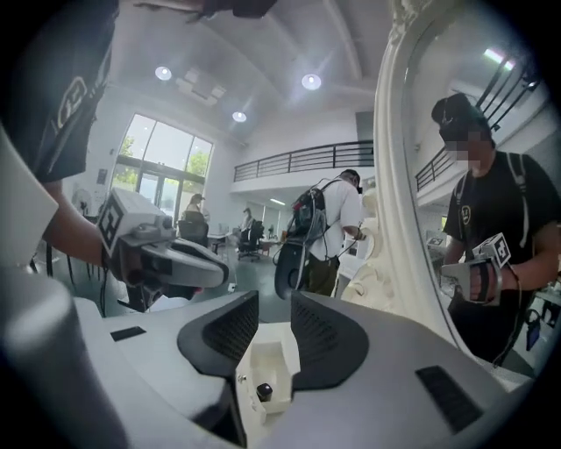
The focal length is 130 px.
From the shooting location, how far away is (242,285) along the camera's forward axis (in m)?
2.107

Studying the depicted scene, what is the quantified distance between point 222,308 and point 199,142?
603.5 centimetres

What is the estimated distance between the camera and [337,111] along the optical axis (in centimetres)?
325.9

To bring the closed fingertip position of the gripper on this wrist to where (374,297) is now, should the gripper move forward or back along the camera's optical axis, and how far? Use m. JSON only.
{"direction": "forward", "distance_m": 0.081}

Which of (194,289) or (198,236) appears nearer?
(194,289)

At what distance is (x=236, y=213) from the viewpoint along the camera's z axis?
5.547 meters

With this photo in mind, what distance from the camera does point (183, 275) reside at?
0.128m

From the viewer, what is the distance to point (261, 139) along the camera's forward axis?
15.471ft

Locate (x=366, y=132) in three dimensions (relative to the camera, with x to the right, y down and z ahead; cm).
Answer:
(254.9, -269.0, 302.4)

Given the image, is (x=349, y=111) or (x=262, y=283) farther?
(x=349, y=111)

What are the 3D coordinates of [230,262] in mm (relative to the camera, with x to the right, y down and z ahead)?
(-1235, 965, 3168)

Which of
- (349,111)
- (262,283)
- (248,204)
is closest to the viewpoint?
(262,283)

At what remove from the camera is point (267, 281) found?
242.3 cm

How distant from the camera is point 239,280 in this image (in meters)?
2.300

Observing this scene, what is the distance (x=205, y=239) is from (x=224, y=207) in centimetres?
368.2

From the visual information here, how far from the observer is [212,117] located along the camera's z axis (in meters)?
3.693

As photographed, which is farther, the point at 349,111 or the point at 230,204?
the point at 230,204

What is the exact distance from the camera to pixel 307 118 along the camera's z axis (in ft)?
12.319

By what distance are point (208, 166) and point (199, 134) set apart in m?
1.271

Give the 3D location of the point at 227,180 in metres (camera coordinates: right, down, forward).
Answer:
(-2.177, -1.837, 5.147)

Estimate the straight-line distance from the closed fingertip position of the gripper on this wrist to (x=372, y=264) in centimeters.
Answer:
20.2

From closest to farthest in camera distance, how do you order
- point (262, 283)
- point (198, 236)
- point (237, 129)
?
point (198, 236) < point (262, 283) < point (237, 129)

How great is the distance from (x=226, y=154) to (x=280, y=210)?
333.9 centimetres

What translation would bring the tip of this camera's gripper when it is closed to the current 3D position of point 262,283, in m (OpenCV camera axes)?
(-0.316, 1.046, 2.222)

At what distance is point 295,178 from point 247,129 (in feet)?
9.751

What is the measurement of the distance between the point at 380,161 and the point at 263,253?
454.4 cm

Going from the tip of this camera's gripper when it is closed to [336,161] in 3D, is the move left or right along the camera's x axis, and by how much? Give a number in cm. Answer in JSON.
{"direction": "right", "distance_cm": 156.3}
